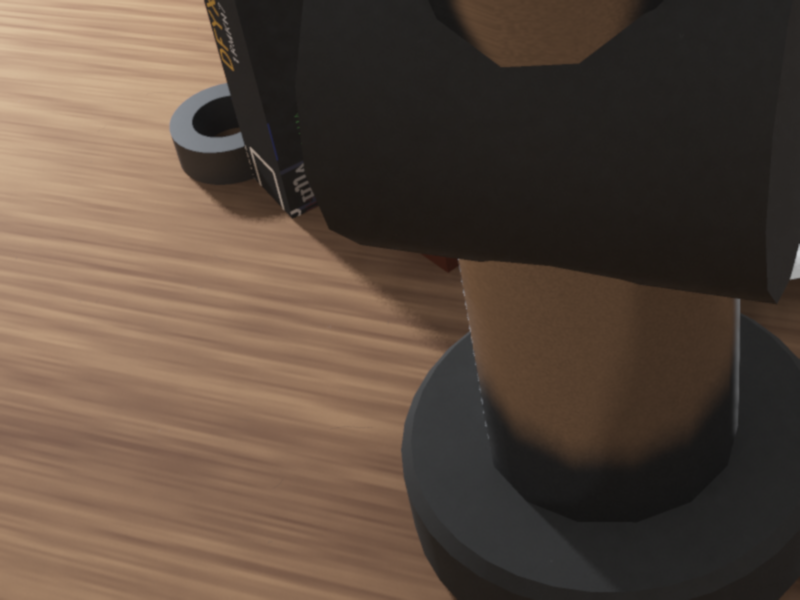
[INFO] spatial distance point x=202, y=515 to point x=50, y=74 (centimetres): 32.0
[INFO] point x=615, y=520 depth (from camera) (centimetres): 46.2
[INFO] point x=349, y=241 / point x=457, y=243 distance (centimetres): 25.1
